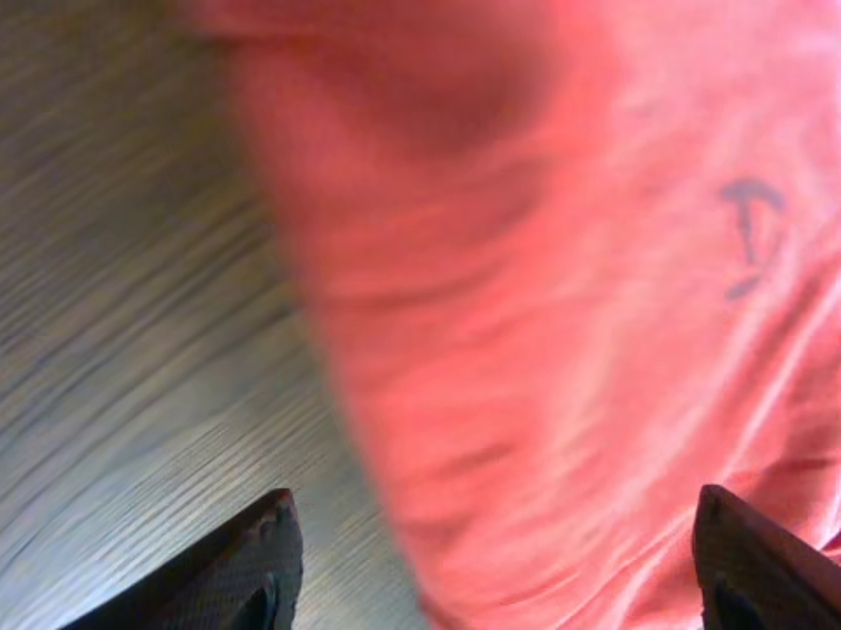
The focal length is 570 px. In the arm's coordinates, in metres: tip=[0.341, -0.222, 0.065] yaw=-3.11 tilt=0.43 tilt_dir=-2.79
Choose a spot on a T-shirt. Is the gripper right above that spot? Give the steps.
T-shirt: pixel (594, 184)
Where the gripper would land: (427, 413)
Error right in the picture ~ 0.042 m
Error up in the picture ~ 0.050 m
Picture right, in the arm's axes = (cos(yaw), sin(yaw)) = (cos(-3.11), sin(-3.11)) = (-1.000, -0.032)
Picture up, in the arm's axes = (-sin(yaw), cos(yaw)) = (0.032, -1.000)
Move = error right * picture right + error up * picture up = 0.042 * (-1.000, -0.032) + 0.050 * (0.032, -1.000) = (-0.040, -0.051) m
Goal = tip + move = (0.341, -0.222) + (-0.040, -0.051) = (0.301, -0.273) m
Length of the move = sqrt((-0.040)**2 + (-0.051)**2) = 0.065 m
Lined up (within 0.02 m)? 0.065 >= 0.02, so no
